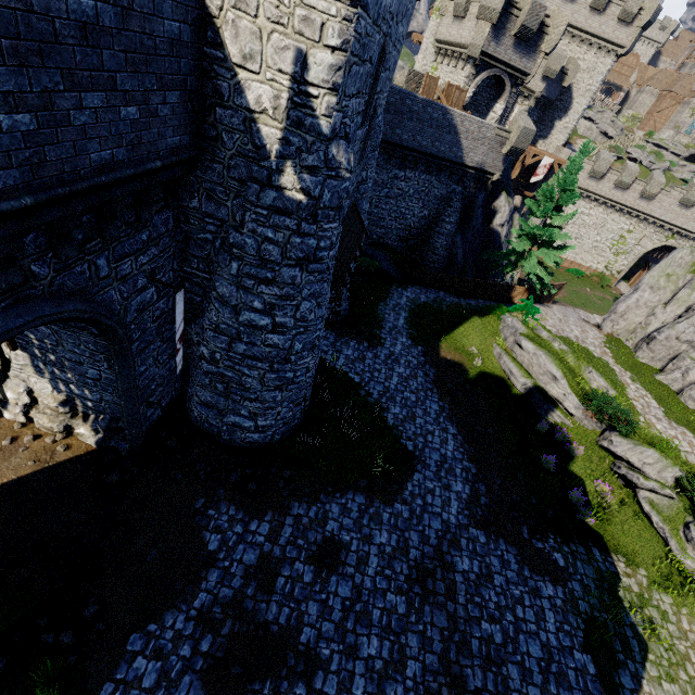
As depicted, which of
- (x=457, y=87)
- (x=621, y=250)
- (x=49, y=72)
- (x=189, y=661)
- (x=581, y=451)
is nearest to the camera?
(x=49, y=72)

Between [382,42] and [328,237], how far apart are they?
5.17 metres

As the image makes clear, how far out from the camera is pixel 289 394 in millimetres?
11438

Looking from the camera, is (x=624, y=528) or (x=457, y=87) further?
(x=457, y=87)

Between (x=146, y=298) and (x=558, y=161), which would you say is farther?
(x=558, y=161)

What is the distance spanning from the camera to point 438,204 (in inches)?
1008

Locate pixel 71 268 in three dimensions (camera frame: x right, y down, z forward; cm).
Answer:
(-484, -138, 609)

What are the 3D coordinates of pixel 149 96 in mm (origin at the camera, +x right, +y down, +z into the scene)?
(-3282, -4163, 5754)

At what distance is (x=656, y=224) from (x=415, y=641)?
161ft

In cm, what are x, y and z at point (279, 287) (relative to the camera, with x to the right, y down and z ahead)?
(-176, -156, 900)

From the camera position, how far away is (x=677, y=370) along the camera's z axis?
19516 mm

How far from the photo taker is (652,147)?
216 feet

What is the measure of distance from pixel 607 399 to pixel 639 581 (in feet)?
22.8

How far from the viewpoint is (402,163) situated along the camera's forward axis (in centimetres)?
2252

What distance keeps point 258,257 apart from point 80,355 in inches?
205

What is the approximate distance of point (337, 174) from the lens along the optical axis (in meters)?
7.77

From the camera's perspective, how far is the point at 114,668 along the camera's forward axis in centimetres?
739

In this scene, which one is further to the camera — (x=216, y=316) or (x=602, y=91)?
(x=602, y=91)

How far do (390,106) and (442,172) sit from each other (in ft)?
20.0

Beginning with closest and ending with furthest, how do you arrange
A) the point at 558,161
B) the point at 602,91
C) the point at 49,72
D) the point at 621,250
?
the point at 49,72, the point at 558,161, the point at 621,250, the point at 602,91

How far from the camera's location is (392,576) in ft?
34.0

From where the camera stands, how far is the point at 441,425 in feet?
50.9

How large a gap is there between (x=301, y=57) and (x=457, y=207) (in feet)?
71.5
